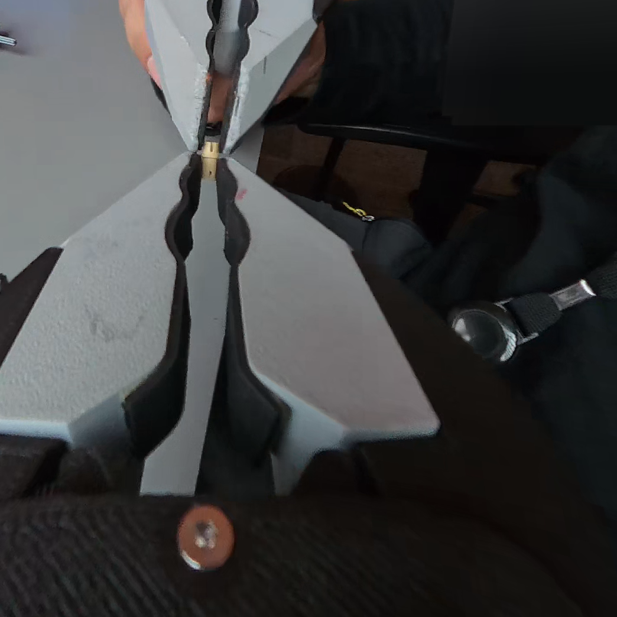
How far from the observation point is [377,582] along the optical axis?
5.6cm

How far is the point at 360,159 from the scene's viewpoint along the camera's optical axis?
138.9cm

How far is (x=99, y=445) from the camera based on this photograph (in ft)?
0.220

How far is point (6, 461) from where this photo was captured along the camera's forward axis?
59mm

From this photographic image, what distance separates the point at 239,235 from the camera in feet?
0.346

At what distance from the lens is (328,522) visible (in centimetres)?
5.9

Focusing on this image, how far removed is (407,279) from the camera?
1.157 feet

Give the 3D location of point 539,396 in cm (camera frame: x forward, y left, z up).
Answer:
(23.6, -9.2, -3.1)

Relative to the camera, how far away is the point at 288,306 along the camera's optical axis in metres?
0.085

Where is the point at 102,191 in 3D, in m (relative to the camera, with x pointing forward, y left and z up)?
(0.249, 0.118, 0.067)

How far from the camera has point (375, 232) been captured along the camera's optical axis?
0.417 m

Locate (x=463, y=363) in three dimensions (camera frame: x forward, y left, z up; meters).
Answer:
(0.083, -0.022, -0.007)
